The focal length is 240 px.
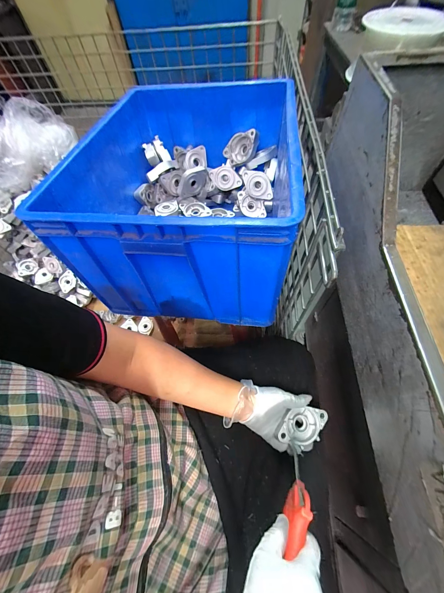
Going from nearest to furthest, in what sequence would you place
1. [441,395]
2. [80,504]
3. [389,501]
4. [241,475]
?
[80,504] → [441,395] → [389,501] → [241,475]

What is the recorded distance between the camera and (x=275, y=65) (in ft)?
3.028

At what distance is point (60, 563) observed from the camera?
0.583 feet

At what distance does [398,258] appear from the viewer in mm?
299

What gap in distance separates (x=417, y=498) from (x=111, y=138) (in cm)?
82.6

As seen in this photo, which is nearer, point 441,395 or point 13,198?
point 441,395

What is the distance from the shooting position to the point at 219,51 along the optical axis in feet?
2.883

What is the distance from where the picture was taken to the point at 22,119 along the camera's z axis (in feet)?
3.041

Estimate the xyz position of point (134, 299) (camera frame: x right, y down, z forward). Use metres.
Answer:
(-0.192, 0.006, 0.521)

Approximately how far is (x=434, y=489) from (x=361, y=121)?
48.5cm

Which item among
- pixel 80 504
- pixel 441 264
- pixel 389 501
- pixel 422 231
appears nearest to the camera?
pixel 80 504

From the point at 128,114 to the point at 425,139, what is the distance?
26.78 inches

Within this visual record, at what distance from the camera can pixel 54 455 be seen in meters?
0.183

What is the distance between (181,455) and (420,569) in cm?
28.4

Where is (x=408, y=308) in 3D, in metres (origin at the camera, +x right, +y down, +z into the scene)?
(0.206, 0.014, 0.263)

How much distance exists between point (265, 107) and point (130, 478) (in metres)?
0.834

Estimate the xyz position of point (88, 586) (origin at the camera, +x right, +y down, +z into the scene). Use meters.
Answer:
(-0.109, 0.237, 0.195)

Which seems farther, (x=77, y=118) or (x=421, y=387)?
(x=77, y=118)

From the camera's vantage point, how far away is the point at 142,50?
2.948 feet

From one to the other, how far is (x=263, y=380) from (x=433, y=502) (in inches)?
10.64

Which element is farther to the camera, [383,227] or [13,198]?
[13,198]

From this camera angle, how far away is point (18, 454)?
0.157 meters

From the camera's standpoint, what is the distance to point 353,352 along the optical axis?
0.384 m
